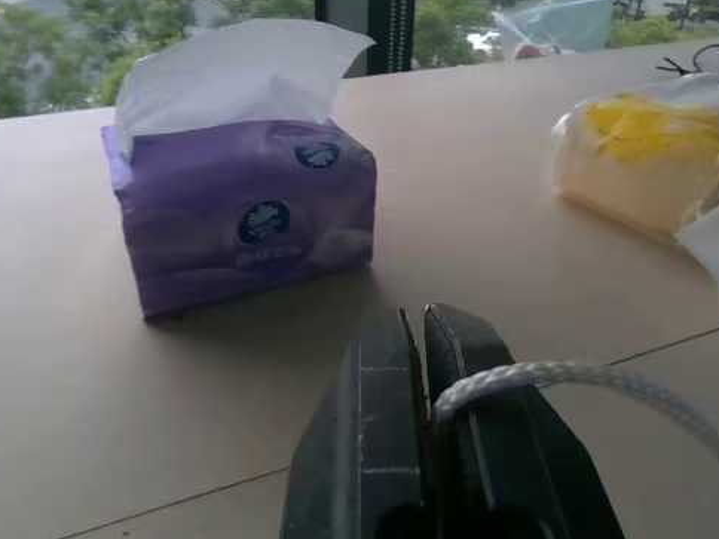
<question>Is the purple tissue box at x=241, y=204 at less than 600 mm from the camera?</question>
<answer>Yes.</answer>
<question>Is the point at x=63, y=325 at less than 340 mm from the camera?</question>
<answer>Yes.</answer>
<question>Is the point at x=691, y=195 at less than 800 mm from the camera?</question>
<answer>Yes.</answer>
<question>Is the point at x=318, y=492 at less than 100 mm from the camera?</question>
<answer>Yes.</answer>
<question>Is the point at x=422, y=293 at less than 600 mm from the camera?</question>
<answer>Yes.</answer>
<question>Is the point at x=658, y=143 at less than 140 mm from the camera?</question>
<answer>No.</answer>
